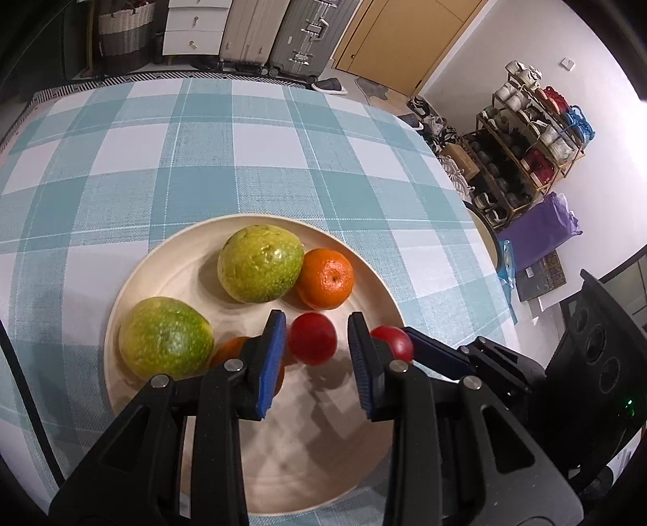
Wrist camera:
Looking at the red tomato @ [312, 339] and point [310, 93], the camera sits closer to the red tomato @ [312, 339].
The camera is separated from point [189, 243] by 14.4 cm.
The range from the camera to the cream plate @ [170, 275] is 13.8 cm.
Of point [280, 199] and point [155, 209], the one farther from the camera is point [280, 199].
